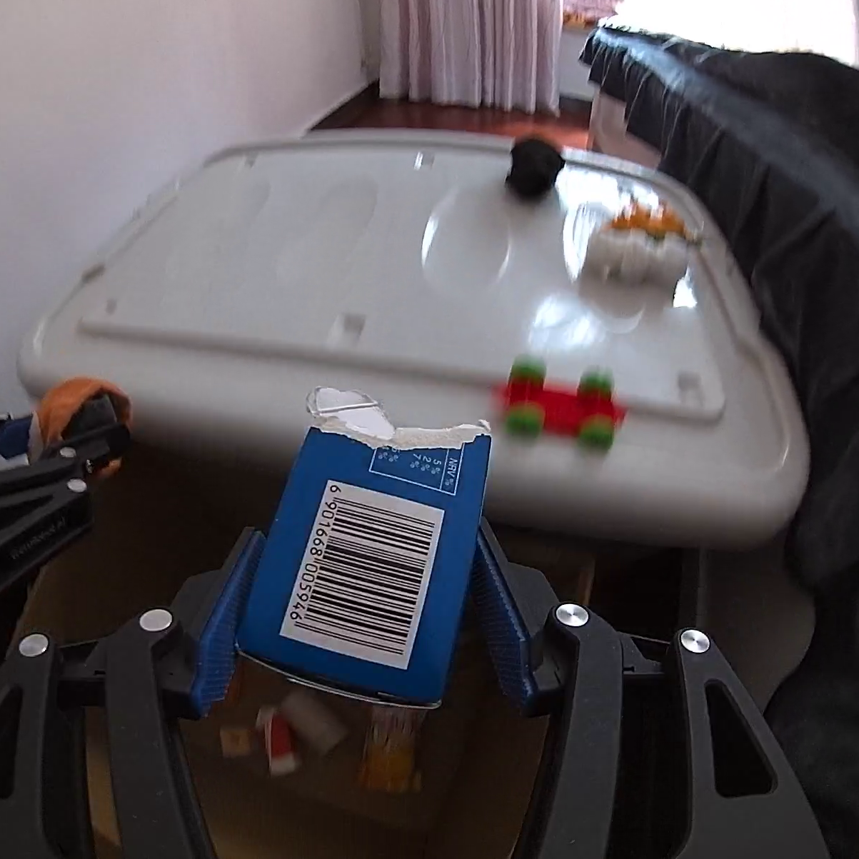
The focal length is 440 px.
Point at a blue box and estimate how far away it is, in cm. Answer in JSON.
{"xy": [359, 590], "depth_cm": 9.2}
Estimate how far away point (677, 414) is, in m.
0.210
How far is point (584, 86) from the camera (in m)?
1.347
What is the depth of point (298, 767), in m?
0.385
